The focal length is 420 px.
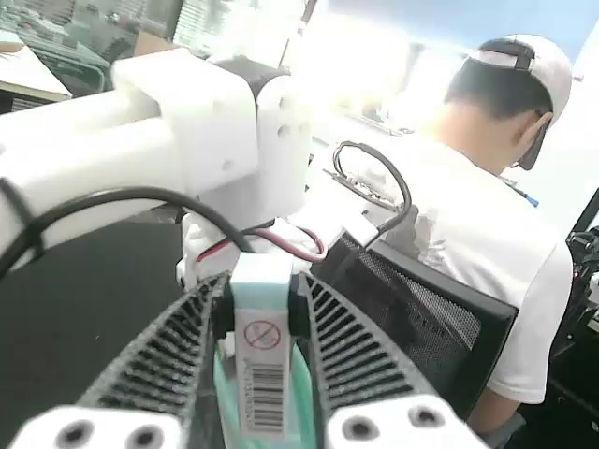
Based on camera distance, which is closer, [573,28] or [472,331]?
[472,331]

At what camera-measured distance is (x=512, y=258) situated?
0.635 m

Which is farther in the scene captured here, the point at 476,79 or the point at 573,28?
the point at 573,28

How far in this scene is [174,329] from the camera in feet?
0.335

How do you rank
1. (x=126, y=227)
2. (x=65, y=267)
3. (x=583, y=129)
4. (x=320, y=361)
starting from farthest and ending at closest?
(x=583, y=129), (x=126, y=227), (x=65, y=267), (x=320, y=361)

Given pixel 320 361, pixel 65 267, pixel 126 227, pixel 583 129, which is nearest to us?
pixel 320 361

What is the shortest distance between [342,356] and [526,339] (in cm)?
66.1

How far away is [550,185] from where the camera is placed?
1.982 m

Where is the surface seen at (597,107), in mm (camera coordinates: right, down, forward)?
(1344, -495, 1880)

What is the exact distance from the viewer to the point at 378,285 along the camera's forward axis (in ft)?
2.251

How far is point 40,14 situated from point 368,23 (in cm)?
164.0

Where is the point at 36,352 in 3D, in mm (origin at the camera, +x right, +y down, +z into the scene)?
(-241, 125, 398)

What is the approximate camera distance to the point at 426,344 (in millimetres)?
665

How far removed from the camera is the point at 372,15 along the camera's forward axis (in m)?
2.391

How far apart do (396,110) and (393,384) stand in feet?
7.962

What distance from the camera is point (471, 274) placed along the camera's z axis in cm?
64.6

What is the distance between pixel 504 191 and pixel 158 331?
27.35 inches

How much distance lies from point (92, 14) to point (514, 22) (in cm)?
192.9

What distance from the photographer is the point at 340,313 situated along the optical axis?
10.9cm

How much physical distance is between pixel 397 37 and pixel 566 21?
2.637ft

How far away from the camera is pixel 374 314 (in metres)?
0.701

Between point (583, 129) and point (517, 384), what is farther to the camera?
point (583, 129)

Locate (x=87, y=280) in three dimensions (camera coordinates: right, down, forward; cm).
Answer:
(-25.4, 7.6, 52.4)
